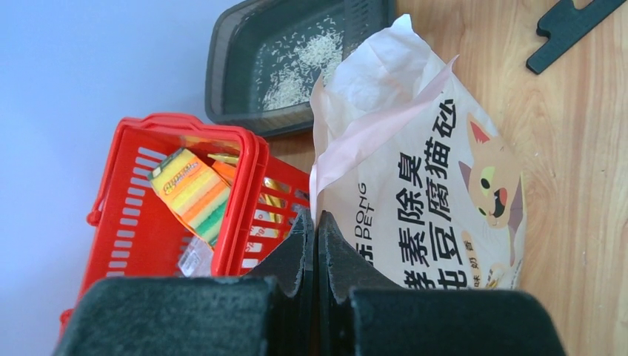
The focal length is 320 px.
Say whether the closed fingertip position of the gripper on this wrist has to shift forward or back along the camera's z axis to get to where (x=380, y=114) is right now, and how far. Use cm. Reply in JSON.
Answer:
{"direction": "forward", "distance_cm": 2.0}

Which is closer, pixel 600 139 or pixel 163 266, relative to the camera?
pixel 600 139

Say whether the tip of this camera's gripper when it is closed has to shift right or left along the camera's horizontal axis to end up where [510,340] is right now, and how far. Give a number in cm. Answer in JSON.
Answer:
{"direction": "right", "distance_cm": 2.0}

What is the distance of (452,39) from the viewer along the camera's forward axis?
1.396 feet

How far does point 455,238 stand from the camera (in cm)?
21.9

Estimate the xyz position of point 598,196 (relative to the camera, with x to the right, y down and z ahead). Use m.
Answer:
(0.269, 0.015, 0.306)

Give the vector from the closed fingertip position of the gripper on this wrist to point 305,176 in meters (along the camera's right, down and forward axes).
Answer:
(-0.014, -0.023, 0.198)

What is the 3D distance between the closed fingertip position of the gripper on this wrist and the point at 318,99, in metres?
0.075

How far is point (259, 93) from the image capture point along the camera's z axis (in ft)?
2.144

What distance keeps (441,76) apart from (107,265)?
50.5 cm

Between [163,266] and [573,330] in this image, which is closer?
[573,330]

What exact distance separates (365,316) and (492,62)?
0.440 metres

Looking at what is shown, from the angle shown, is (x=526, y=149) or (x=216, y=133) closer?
(x=216, y=133)

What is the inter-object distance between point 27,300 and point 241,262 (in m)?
0.401

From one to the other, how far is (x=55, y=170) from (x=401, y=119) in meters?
0.525

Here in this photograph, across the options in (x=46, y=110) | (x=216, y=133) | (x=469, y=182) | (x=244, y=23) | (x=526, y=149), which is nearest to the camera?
(x=469, y=182)

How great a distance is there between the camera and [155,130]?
396 millimetres

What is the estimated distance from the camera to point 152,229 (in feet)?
1.656

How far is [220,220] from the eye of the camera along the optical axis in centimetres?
42.0

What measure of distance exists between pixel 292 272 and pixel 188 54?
0.652 metres

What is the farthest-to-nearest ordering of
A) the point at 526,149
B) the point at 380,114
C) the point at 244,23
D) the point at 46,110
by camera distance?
the point at 244,23 > the point at 46,110 > the point at 526,149 > the point at 380,114

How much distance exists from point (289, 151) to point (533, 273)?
15.77 inches

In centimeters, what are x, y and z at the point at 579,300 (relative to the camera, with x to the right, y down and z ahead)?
(24.7, 11.4, 30.1)

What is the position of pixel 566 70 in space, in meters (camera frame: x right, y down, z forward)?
(0.265, -0.118, 0.339)

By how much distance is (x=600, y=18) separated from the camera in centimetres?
32.4

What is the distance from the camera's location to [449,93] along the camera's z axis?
0.236 meters

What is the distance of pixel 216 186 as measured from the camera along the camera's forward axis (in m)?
0.420
